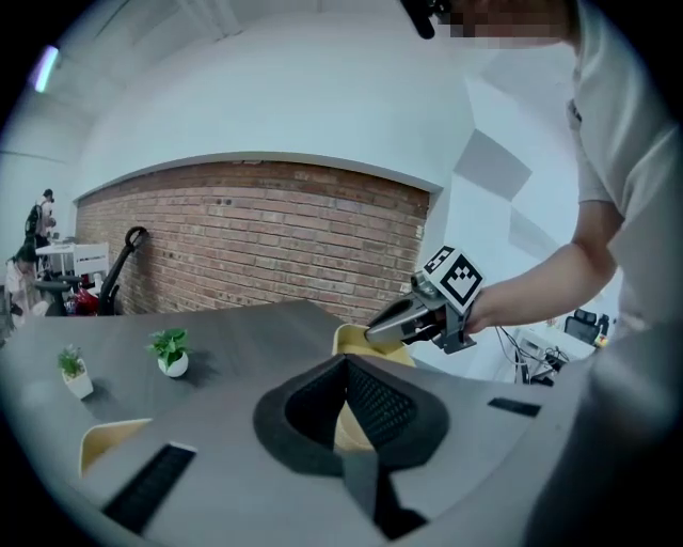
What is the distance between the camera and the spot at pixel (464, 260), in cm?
It's about 17.9 centimeters away.

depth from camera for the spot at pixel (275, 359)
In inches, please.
It's roughly 13.7 inches from the lens.

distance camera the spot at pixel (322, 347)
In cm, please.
Depth: 43.6 centimeters.

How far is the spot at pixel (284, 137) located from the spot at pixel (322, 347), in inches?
It's about 34.0 inches.

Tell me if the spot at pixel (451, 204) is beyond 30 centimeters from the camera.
yes

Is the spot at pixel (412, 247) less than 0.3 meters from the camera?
no

